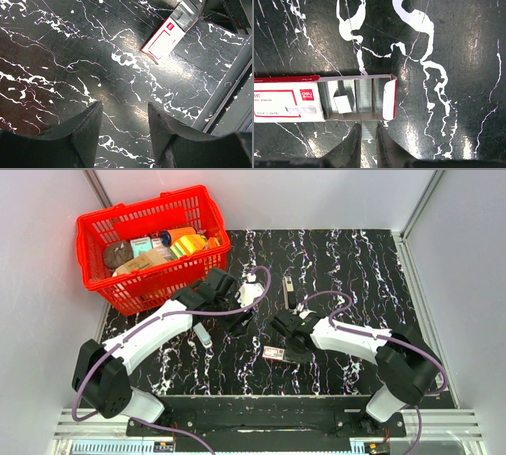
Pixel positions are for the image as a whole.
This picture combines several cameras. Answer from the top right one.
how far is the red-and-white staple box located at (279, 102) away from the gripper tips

7.8 cm.

